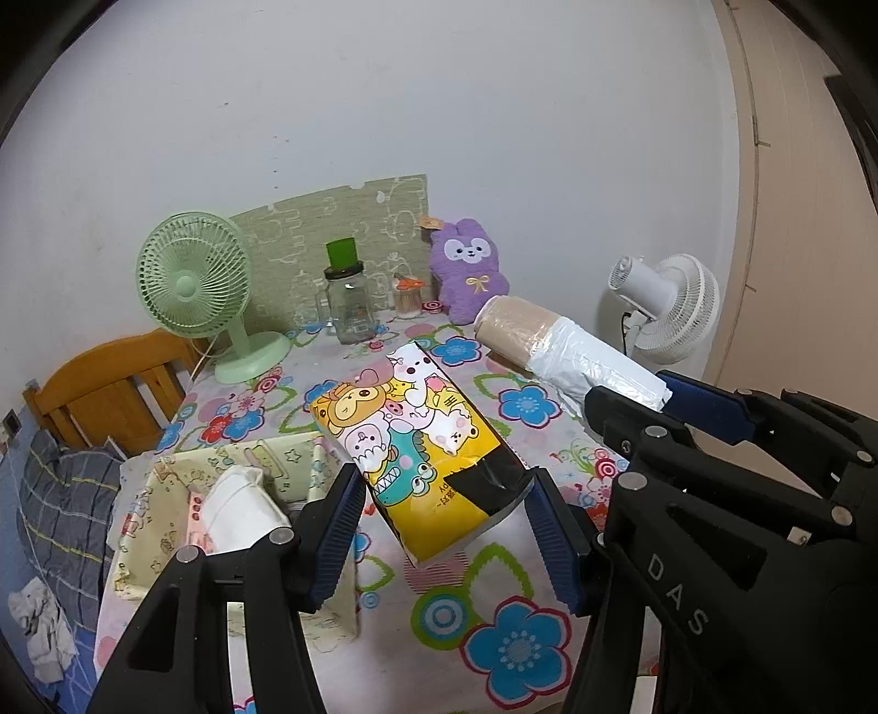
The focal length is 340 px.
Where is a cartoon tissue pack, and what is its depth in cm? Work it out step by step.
Position in the image: (417, 439)
Edges: (368, 487), (479, 412)
Size in the image = sqrt((479 - 368)**2 + (487 - 412)**2) = 134 px
Real size ~ 4.5 cm
Distance = focal length * real size / size in the image = 340 * 4.5 / 134 = 11.4 cm
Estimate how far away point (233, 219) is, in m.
0.538
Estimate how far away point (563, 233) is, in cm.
71.5
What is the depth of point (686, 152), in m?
0.613
